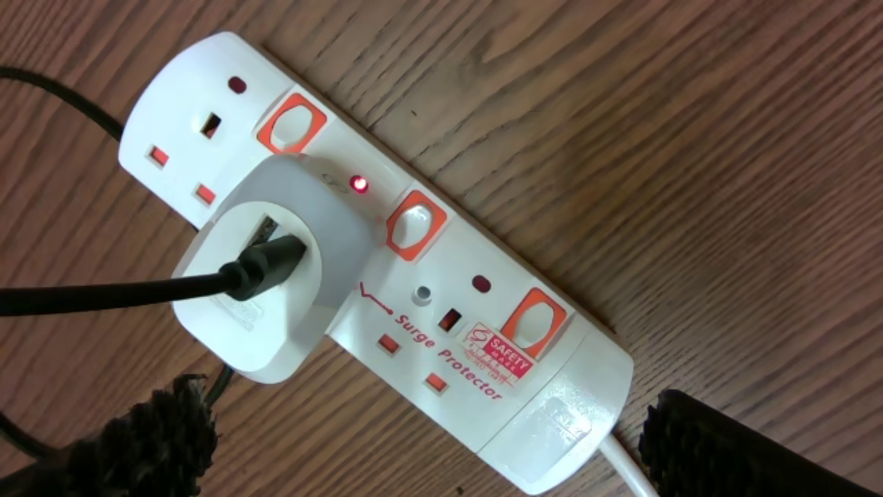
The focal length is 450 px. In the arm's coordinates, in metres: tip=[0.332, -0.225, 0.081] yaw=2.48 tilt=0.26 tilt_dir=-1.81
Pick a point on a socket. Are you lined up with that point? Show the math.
Socket: pixel (457, 318)
Spot straight below the gripper: (458, 313)
Error right in the image ≈ 0.000 m
Error up in the image ≈ -0.001 m
Image right, in the arm's axes = (cos(yaw), sin(yaw)) = (cos(2.48), sin(2.48)) = (-0.789, 0.614)
Image up, in the arm's axes = (-sin(yaw), cos(yaw)) = (-0.614, -0.789)
Move = error right × image right + error up × image up = 0.000 × (-0.789, 0.614) + (-0.001) × (-0.614, -0.789) = (0.001, 0.001) m
Target = tip + move = (0.332, -0.225) + (0.001, 0.001) = (0.333, -0.224) m
Length of the move = √(0.001² + 0.001²) = 0.001 m
Lined up (within 0.02 m)? 0.001 < 0.02, so yes
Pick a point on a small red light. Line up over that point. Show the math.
Small red light: pixel (359, 182)
Spot straight below the gripper: (458, 313)
Error right in the image ≈ -0.034 m
Error up in the image ≈ 0.044 m
Image right, in the arm's axes = (cos(yaw), sin(yaw)) = (cos(2.48), sin(2.48)) = (-0.789, 0.614)
Image up, in the arm's axes = (-sin(yaw), cos(yaw)) = (-0.614, -0.789)
Move = error right × image right + error up × image up = -0.034 × (-0.789, 0.614) + 0.044 × (-0.614, -0.789) = (0.000, -0.056) m
Target = tip + move = (0.332, -0.225) + (0.000, -0.056) = (0.332, -0.281) m
Length of the move = √(0.000² + (-0.056)²) = 0.056 m
Lined up to begin with (within 0.02 m)? 0.056 ≥ 0.02, so no
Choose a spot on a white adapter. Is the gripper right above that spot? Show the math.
White adapter: pixel (283, 329)
Spot straight below the gripper: (458, 313)
Error right in the image ≈ -0.048 m
Error up in the image ≈ 0.005 m (measured parallel to the ground, though from here the point appears below the landing spot)
Image right, in the arm's axes = (cos(yaw), sin(yaw)) = (cos(2.48), sin(2.48)) = (-0.789, 0.614)
Image up, in the arm's axes = (-sin(yaw), cos(yaw)) = (-0.614, -0.789)
Move = error right × image right + error up × image up = -0.048 × (-0.789, 0.614) + 0.005 × (-0.614, -0.789) = (0.035, -0.033) m
Target = tip + move = (0.332, -0.225) + (0.035, -0.033) = (0.367, -0.258) m
Length of the move = √(0.035² + (-0.033)²) = 0.048 m
Lined up (within 0.02 m)? 0.048 ≥ 0.02, so no
